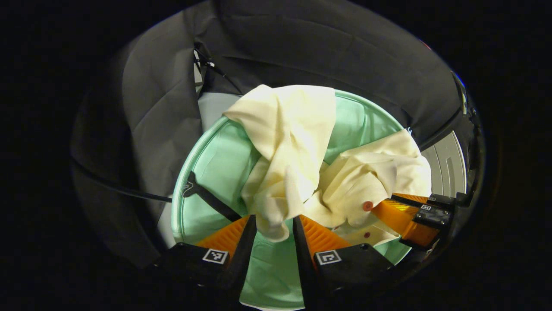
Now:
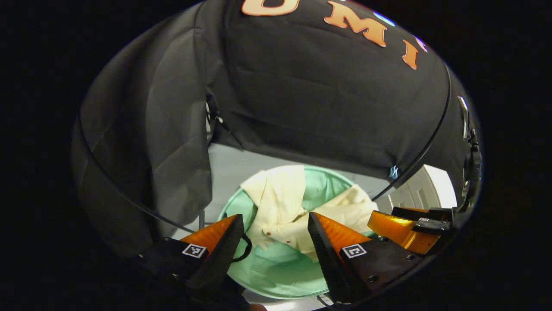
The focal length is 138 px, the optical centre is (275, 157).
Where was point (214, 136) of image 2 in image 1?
[206, 84]
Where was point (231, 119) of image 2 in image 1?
[225, 64]
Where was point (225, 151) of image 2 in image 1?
[219, 98]
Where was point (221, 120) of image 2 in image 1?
[212, 64]
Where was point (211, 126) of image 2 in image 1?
[202, 74]
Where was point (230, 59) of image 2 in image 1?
[223, 6]
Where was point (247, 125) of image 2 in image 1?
[244, 69]
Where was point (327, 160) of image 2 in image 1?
hidden
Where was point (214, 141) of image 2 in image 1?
[206, 89]
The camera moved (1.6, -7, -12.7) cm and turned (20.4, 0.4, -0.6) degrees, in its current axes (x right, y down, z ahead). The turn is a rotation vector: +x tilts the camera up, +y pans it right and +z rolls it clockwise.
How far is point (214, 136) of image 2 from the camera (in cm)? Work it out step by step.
Match in image 1: (206, 84)
Lens distortion: too large to triangulate
Depth ≈ 89.1 cm
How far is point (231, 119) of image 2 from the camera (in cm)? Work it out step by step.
Match in image 1: (225, 64)
Lens distortion: too large to triangulate
Depth ≈ 82.5 cm
